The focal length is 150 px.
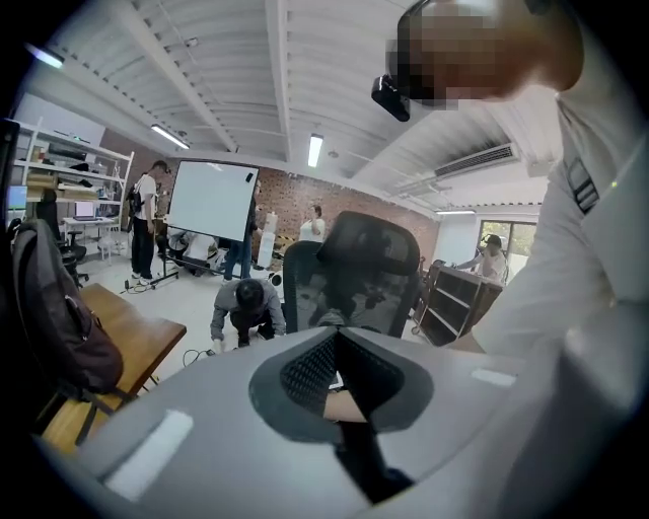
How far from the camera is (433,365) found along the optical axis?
0.052 meters

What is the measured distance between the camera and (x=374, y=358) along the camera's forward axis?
0.071 m

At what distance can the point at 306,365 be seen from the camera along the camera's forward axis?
0.237 feet

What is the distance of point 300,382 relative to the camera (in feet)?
0.217

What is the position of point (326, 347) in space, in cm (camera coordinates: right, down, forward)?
(-0.2, 6.0, 8.9)

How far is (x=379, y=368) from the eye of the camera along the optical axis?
0.220 ft

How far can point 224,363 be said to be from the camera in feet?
0.181

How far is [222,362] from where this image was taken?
0.183 feet

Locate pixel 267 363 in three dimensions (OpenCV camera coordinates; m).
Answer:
(-0.029, 0.051, 0.060)

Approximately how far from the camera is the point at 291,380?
0.200 ft

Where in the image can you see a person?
(243, 303)

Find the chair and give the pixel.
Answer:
[359, 268]
